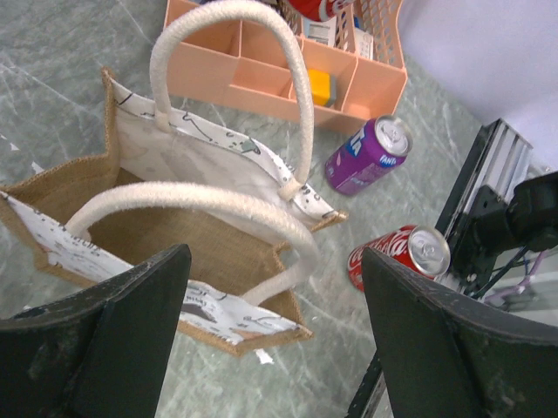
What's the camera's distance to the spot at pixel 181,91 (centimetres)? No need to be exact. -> around 43 centimetres
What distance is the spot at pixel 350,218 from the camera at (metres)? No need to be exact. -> around 0.47 metres
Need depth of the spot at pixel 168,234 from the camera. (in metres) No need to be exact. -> around 0.37 metres
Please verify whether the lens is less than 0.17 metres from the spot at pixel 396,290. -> yes
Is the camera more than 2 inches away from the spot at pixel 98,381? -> yes
